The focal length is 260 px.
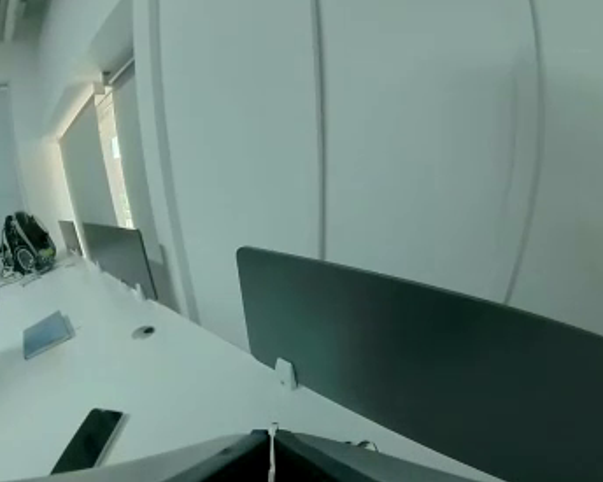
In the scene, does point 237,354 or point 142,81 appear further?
point 142,81

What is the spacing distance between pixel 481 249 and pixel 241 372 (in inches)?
18.34

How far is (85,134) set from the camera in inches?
54.27

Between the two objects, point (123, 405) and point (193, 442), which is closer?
point (193, 442)

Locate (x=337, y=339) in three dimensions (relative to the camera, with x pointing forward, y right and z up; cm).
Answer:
(35.3, 5.3, -13.6)

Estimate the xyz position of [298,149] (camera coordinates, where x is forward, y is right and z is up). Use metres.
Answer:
(0.468, -0.003, 0.160)

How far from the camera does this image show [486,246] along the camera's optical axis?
336 mm

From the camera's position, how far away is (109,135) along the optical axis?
125.7 cm

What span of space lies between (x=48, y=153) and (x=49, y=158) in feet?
0.17

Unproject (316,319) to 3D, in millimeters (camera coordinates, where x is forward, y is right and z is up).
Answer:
(368, 23, -112)

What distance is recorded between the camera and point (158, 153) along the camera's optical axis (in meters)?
0.66

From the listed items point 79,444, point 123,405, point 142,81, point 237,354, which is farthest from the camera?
point 142,81

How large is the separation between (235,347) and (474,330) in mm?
474

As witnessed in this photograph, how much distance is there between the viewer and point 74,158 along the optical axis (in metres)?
1.62

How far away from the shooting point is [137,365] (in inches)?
18.64

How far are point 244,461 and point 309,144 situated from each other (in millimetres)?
453

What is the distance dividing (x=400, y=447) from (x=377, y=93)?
0.52 meters

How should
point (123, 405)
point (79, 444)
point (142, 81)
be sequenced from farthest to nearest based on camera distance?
point (142, 81) > point (123, 405) > point (79, 444)

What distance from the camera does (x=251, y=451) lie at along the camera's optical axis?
0.08 m

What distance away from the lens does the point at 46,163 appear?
1.80 m

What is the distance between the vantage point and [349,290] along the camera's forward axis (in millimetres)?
322

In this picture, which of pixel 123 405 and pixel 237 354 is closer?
pixel 123 405

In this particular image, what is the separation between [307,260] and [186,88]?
54.1 cm
